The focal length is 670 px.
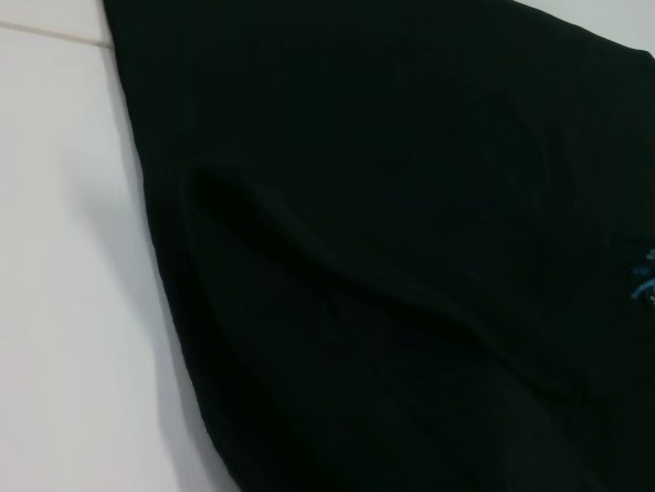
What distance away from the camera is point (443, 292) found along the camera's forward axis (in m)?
0.29

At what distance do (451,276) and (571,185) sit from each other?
0.476 feet

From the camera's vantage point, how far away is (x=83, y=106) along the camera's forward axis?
0.839 ft

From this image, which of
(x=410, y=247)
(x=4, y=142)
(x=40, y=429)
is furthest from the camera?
(x=410, y=247)

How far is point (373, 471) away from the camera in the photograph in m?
0.22

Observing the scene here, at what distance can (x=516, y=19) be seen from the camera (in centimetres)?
50.7

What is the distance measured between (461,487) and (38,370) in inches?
5.58

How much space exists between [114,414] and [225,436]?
0.110ft

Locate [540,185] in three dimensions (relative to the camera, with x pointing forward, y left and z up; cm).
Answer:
(38.2, -12.0, 3.4)

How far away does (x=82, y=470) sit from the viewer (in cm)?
17.8

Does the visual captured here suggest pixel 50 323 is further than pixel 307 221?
No

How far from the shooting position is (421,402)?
245mm

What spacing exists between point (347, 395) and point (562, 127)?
0.28 m

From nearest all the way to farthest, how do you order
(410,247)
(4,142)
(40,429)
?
(40,429) < (4,142) < (410,247)

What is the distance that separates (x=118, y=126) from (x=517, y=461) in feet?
0.64

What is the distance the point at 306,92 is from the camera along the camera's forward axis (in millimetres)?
328

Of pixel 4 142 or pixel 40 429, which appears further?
pixel 4 142

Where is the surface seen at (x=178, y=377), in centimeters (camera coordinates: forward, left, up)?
(20.8, 4.6, -4.1)

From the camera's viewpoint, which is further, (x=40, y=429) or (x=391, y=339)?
(x=391, y=339)

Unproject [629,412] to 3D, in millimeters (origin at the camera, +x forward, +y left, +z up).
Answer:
(301, -133, -74)

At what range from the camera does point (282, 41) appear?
1.130 feet

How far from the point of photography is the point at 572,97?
0.48m

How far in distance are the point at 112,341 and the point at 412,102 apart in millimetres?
227
